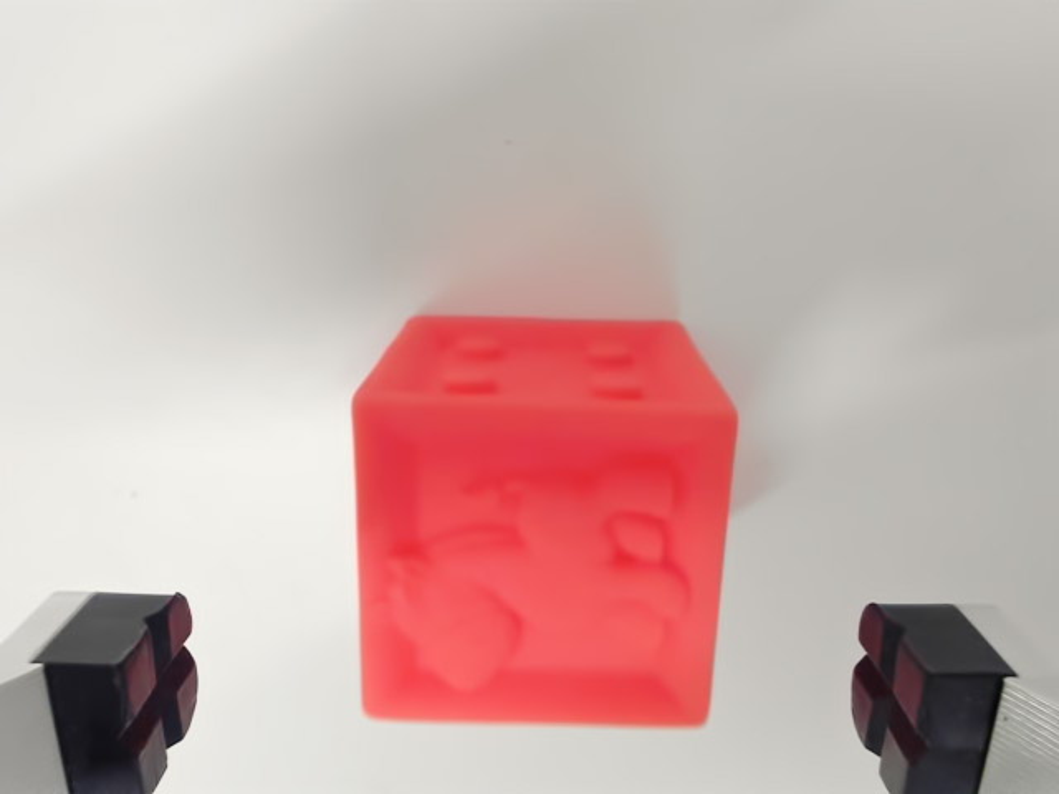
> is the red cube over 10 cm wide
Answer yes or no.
no
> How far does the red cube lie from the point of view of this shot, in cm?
12.0
